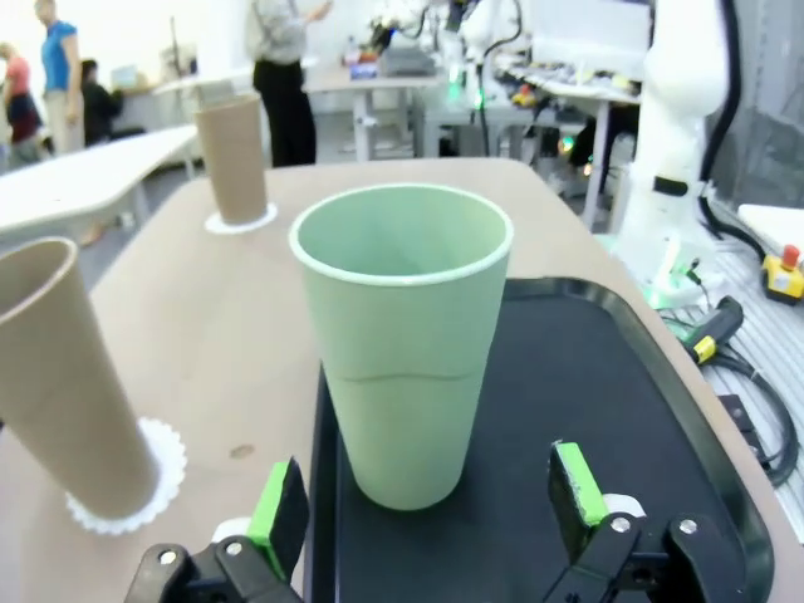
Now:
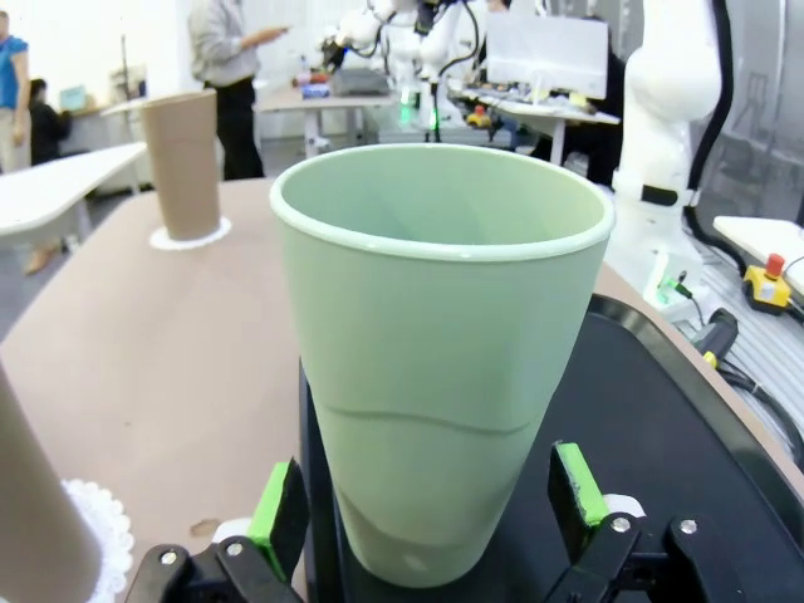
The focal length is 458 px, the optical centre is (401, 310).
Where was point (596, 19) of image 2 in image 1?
[638, 2]
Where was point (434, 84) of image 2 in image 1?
[479, 65]
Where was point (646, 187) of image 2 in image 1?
[657, 179]
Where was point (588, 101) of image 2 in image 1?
[631, 83]
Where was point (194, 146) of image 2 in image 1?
[242, 145]
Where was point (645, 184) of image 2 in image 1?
[656, 175]
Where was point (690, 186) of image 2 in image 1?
[702, 178]
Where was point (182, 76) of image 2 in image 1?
[234, 54]
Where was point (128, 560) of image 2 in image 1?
[182, 476]
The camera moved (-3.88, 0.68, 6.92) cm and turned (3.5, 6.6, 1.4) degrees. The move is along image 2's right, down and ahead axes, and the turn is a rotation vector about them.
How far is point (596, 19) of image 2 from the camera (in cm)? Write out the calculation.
Match in image 1: (638, 2)
Lens distortion: too large to triangulate
Depth ≈ 159.6 cm
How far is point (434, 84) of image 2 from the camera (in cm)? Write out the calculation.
Match in image 1: (479, 65)
Lens distortion: too large to triangulate
Depth ≈ 176.7 cm
